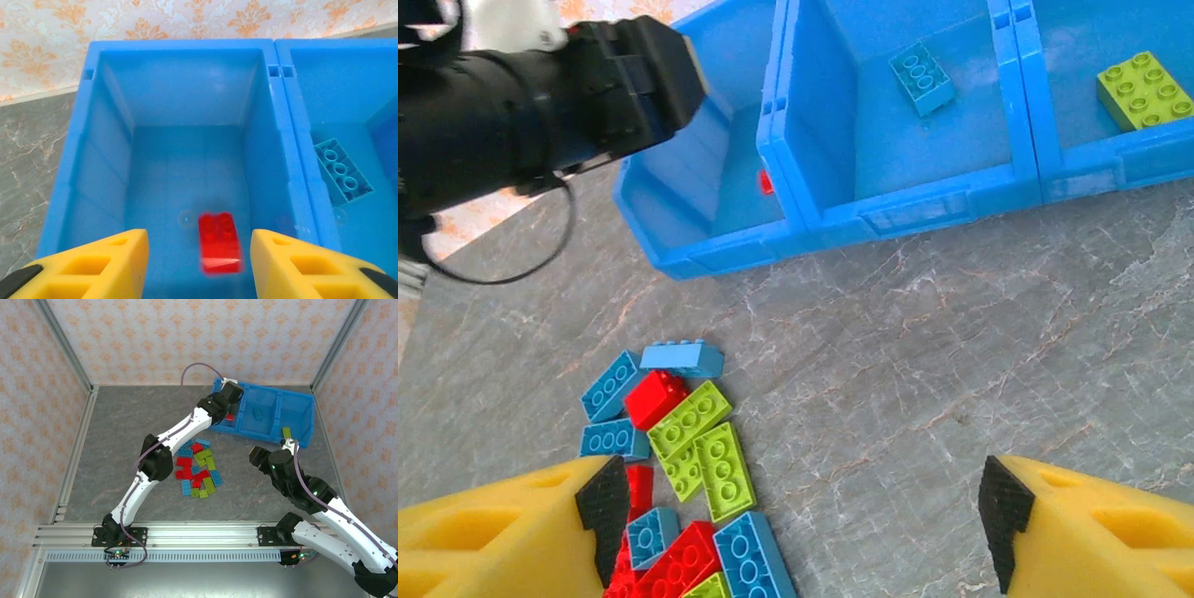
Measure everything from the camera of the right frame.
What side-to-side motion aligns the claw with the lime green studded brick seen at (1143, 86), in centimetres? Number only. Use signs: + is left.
-21.7
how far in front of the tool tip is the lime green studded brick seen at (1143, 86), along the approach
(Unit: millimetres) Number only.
264
